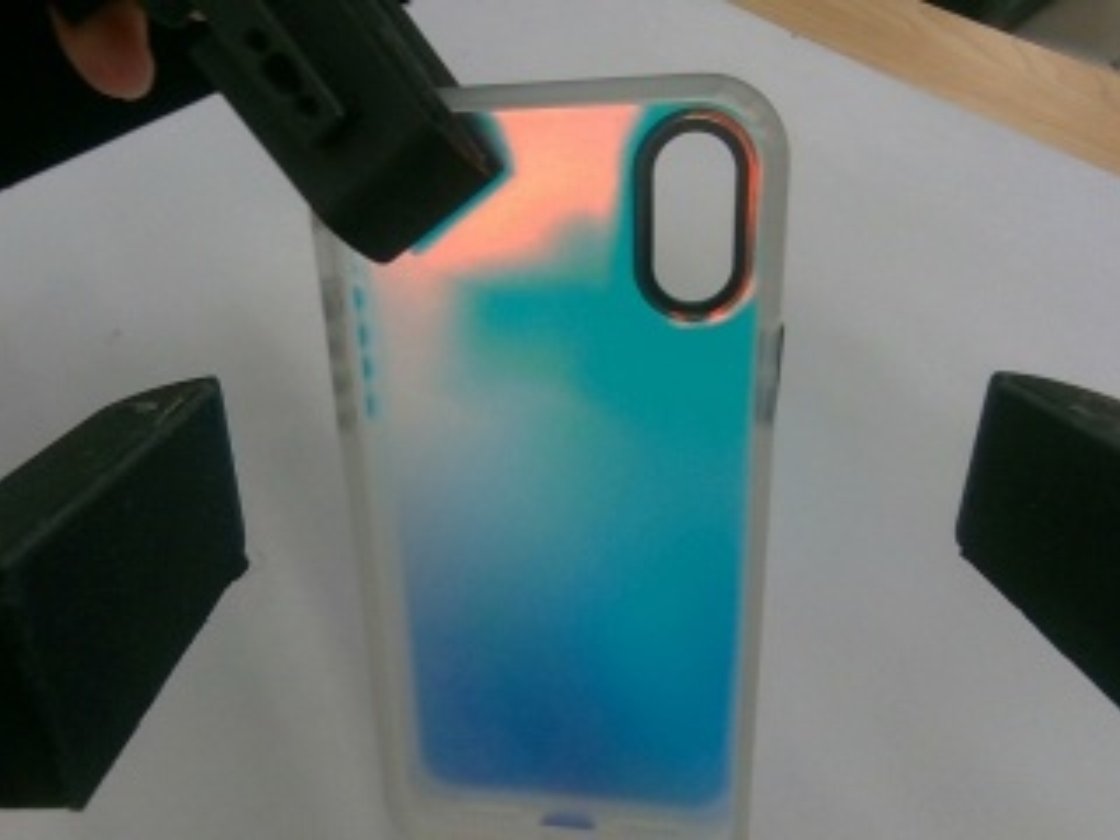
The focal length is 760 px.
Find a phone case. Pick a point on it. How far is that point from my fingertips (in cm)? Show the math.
Where the fingertips would meet: pixel (604, 478), depth ≈ 11.2 cm
Phone case: pixel (558, 393), depth ≈ 12.3 cm
Ahead = object depth − fingertip depth = 12.3 − 11.2 = 1.1 cm
Right of the fingertips ≈ -0.7 cm
Down from the fingertips ≈ -1.3 cm
Total distance = √(ahead² + right² + down²) = √(1.1² + (-0.7)² + (-1.3)²) = 1.8 cm
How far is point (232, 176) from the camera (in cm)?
39.1
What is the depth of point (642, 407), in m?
0.12
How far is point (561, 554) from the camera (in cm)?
13.2
